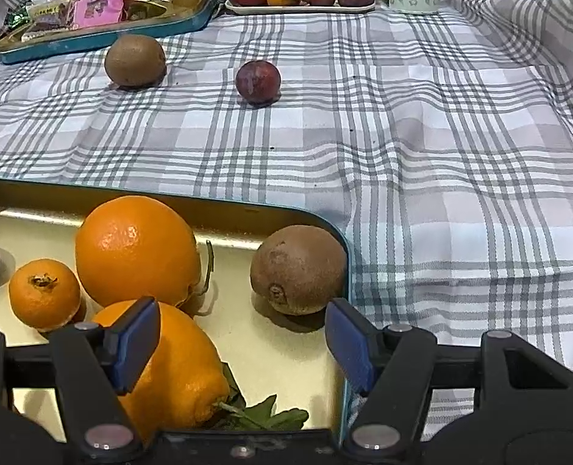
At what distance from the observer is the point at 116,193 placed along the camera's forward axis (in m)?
0.287

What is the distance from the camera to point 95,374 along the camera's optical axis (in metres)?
0.073

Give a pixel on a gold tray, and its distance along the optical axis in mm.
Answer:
(34, 193), 296 mm

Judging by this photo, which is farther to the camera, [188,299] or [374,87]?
[374,87]

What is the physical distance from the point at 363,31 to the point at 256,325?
354 mm

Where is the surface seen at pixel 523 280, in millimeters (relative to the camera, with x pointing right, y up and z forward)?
(147, -32, 253)

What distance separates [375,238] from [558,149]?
17.3cm

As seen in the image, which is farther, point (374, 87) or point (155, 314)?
point (374, 87)

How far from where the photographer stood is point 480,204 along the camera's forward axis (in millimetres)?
279

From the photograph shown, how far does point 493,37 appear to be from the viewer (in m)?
0.444

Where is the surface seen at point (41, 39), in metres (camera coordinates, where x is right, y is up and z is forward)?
(-0.304, 0.239, 0.472)

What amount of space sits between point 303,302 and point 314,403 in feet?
0.178

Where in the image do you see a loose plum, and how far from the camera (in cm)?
(258,80), 35.0 cm

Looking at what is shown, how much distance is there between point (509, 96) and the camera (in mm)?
357

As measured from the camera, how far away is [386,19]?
1.571ft

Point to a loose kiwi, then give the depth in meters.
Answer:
(135, 60), 0.384 meters

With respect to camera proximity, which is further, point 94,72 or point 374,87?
point 94,72

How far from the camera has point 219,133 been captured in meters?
0.347

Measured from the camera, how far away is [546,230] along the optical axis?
0.266m

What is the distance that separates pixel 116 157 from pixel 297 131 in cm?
14.1
